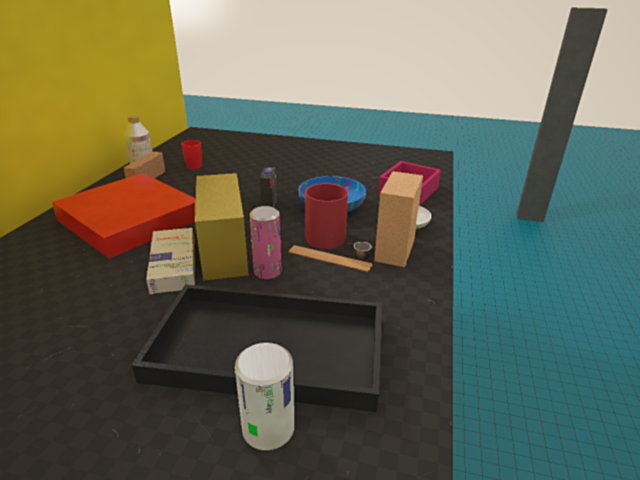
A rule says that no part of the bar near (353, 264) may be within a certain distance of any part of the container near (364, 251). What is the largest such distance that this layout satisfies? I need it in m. 0.009 metres.
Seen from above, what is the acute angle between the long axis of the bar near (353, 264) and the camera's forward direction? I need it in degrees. 68°.
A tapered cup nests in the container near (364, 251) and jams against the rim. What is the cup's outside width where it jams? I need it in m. 0.033 metres.
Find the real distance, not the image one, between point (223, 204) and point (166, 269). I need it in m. 0.159 metres.
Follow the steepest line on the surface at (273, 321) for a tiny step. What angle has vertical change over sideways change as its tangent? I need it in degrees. 0°.
